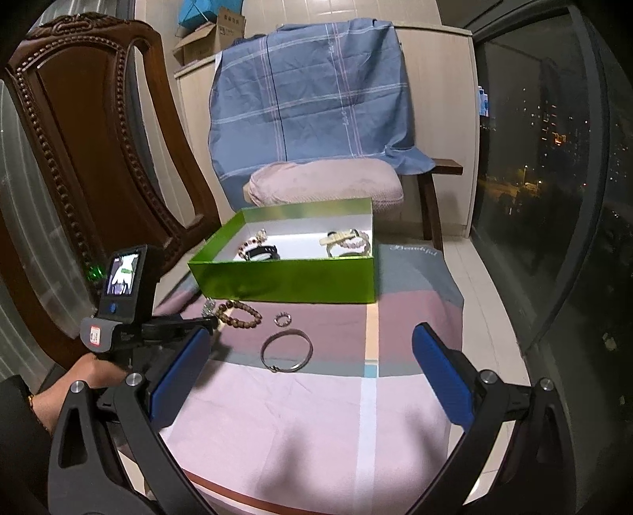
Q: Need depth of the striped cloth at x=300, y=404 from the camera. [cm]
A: Depth: 20.9 centimetres.
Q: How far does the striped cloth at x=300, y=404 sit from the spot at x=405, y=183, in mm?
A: Estimated: 1115 millimetres.
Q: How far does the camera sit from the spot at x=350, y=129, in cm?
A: The spot at x=350, y=129 sits about 96.0 centimetres away.
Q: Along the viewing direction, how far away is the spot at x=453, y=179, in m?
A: It's about 1.006 metres away.
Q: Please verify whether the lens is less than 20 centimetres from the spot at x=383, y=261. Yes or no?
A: No.
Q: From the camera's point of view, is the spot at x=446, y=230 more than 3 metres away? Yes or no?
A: No.
